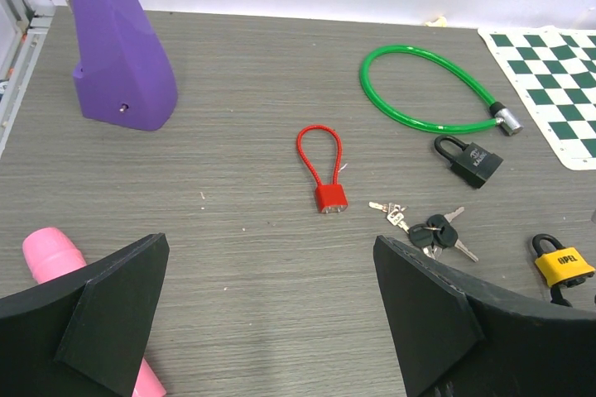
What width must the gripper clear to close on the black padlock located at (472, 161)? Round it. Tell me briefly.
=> Approximately 5 cm.
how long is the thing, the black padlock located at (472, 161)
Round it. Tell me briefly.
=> Maybe 9 cm.
